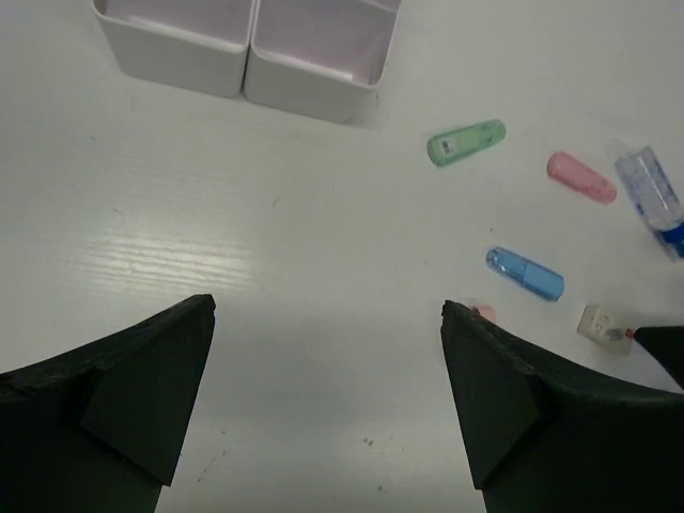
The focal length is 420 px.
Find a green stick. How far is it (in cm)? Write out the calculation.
Position in the image: (466, 142)
Opposite edges: (462, 127), (471, 155)
Apparent size = sqrt((471 - 462)^2 + (155 - 127)^2) = 29 px
True size: about 2.6 cm
Distance = focal length * true size / apparent size = 420 * 2.6 / 29 = 37.7 cm
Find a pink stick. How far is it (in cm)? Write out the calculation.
Position in the image: (580, 177)
Opposite edges: (575, 190), (588, 167)
Apparent size = sqrt((588 - 575)^2 + (190 - 167)^2) = 26 px
True size: about 2.7 cm
Distance = focal length * true size / apparent size = 420 * 2.7 / 26 = 43.6 cm
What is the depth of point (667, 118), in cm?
48.3
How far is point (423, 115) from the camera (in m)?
0.389
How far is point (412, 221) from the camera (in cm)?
37.6
